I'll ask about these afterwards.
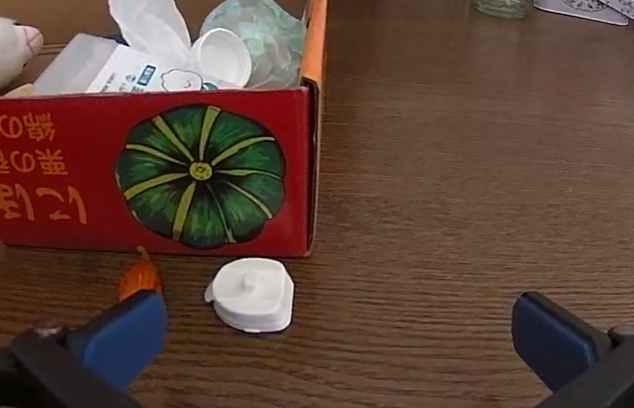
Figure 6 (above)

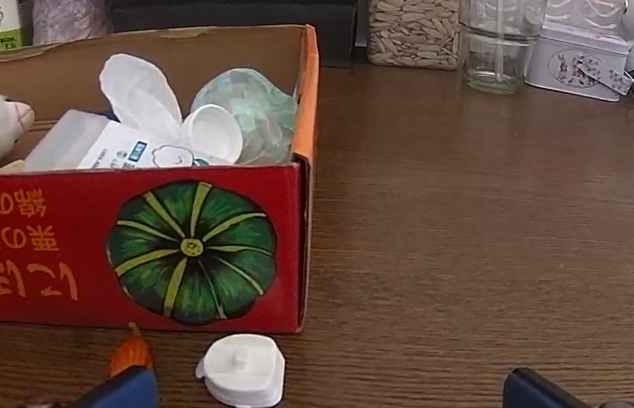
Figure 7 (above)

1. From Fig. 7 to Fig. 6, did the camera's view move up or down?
Down.
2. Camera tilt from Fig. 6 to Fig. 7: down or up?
Up.
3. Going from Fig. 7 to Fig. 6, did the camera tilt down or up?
Down.
